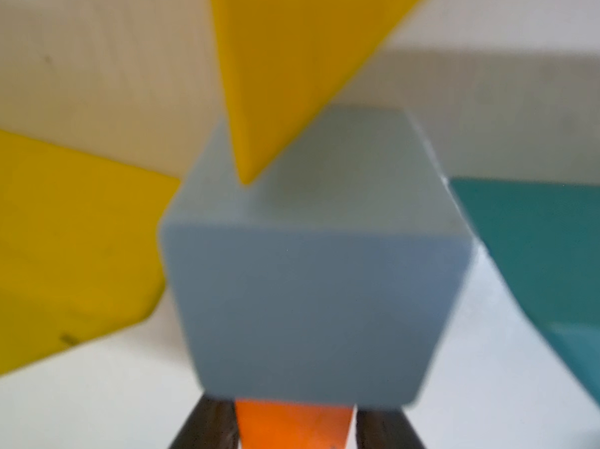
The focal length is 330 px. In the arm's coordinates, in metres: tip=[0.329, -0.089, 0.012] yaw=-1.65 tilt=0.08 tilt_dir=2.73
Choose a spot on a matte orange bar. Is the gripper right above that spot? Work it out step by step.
Matte orange bar: at (295, 445)
Going straight down, the gripper lands at: (298, 383)
Gap right in the image ≈ -0.001 m
Gap up in the image ≈ -0.005 m
Image right, in the arm's axes = (cos(yaw), sin(yaw)) = (cos(-1.65), sin(-1.65)) = (-0.079, -0.997)
Image up, in the arm's axes = (-sin(yaw), cos(yaw)) = (0.997, -0.079)
Move = gap right · image right + gap up · image up = -0.001 · (-0.079, -0.997) + (-0.005) · (0.997, -0.079) = (-0.005, 0.001) m
New position = tip + move = (0.329, -0.089) + (-0.005, 0.001) = (0.324, -0.088) m
Distance to move = √((-0.005)² + 0.001²) = 0.005 m
Lined up (within 0.02 m)? 0.005 < 0.02, so yes
